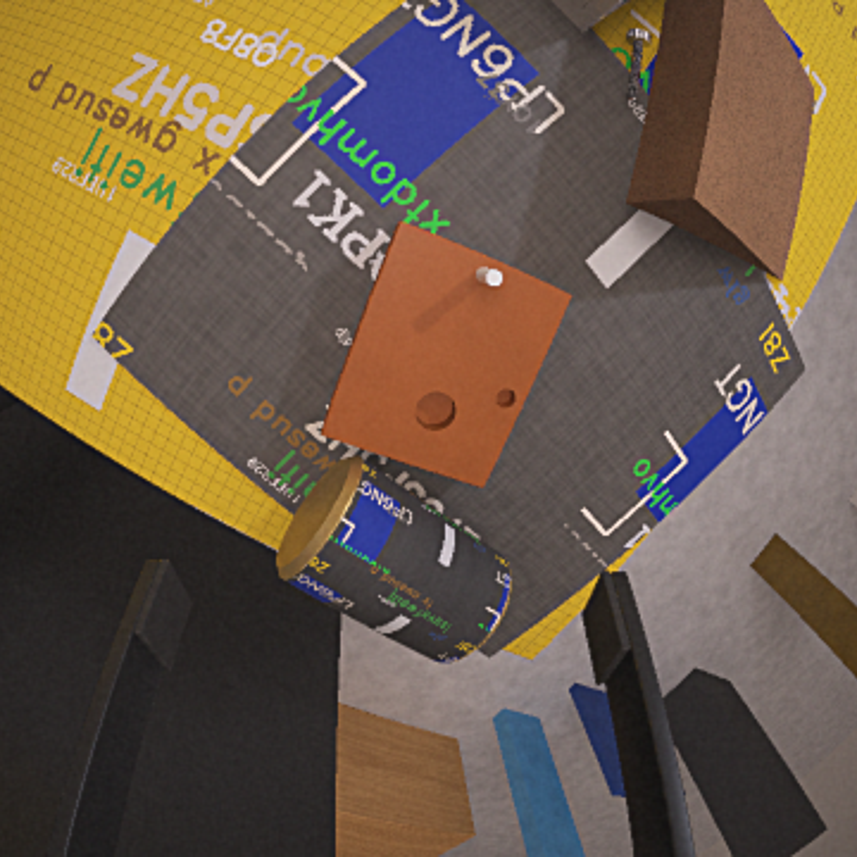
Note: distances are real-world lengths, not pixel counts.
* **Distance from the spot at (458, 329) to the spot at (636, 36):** 19.8 cm
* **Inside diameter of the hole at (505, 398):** 1.0 cm
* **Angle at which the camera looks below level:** 68 degrees
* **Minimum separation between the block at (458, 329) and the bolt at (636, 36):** 11.9 cm
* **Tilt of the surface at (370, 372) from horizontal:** 0 degrees
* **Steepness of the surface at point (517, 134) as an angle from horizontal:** 0 degrees
